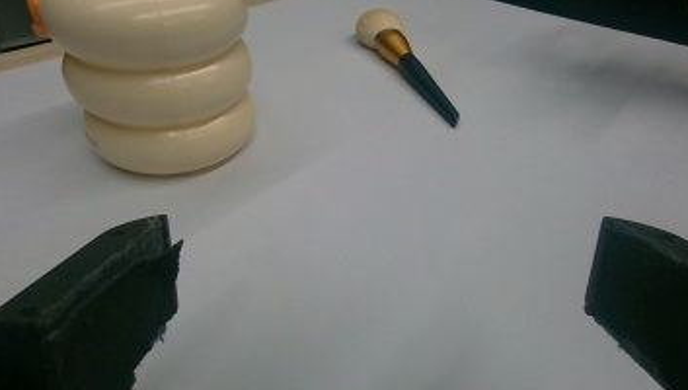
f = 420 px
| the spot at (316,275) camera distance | 0.21 meters |
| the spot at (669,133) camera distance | 0.34 meters |
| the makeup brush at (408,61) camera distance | 0.37 meters |
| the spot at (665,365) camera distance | 0.07 meters |
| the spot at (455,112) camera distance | 0.33 meters |
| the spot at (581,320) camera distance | 0.20 meters |
